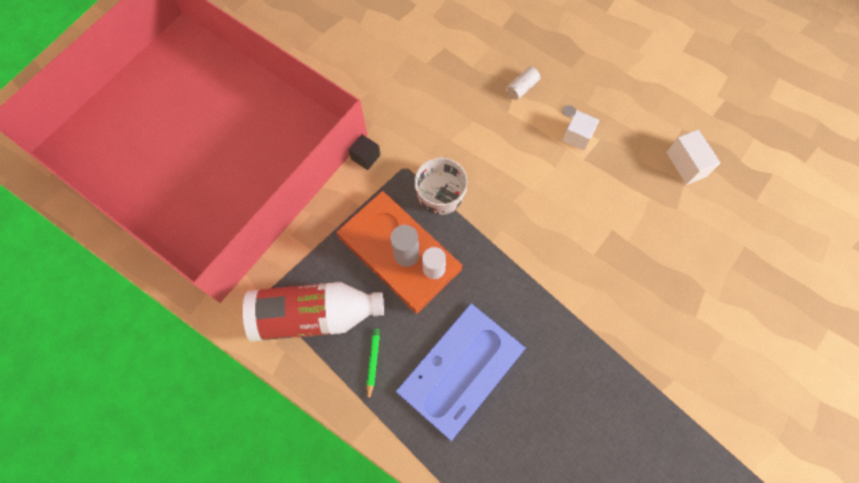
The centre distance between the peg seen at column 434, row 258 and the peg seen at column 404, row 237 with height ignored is 4.2 cm.
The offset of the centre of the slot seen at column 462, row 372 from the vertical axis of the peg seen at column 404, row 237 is 17.2 cm.
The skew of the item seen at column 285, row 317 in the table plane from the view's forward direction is 85°.
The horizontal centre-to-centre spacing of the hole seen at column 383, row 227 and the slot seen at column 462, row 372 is 22.2 cm.
